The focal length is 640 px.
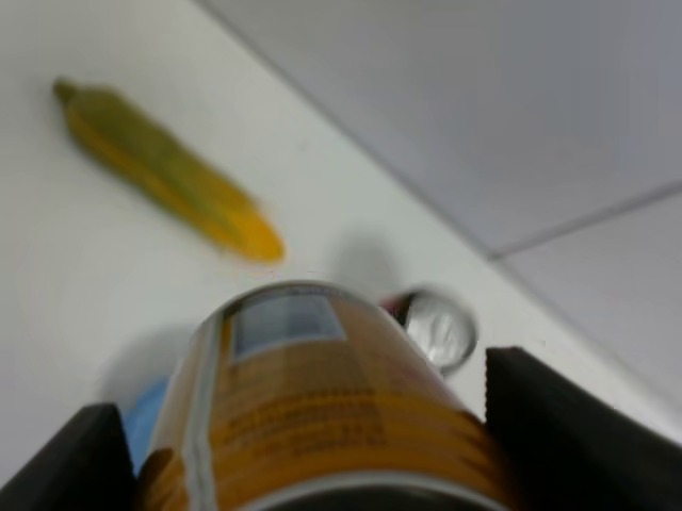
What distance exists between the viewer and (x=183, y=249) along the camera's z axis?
1.467ft

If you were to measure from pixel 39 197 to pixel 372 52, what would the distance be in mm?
239

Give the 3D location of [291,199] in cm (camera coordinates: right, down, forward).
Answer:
(-3.5, -4.5, 48.0)

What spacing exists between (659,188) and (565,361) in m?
0.193

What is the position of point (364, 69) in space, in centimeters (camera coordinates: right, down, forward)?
(1.8, -13.0, 44.0)

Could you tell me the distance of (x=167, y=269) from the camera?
44.1 centimetres

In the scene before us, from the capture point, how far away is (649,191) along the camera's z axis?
0.376 m

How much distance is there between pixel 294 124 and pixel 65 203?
6.92 inches

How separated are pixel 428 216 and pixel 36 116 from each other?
293mm

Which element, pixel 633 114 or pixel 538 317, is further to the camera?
pixel 538 317

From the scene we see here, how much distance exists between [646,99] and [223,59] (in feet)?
0.986

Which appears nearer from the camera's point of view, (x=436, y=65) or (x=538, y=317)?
(x=436, y=65)

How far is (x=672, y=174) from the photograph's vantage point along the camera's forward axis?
1.178 ft

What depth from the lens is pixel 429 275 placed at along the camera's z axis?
0.500 meters

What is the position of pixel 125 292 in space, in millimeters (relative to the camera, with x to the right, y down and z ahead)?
(-142, 22, 429)

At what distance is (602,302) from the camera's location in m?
0.484

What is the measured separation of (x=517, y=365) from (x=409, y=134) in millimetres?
375

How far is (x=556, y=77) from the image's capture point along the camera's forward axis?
14.09 inches

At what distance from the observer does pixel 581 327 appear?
529mm

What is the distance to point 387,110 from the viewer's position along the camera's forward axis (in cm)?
46.0
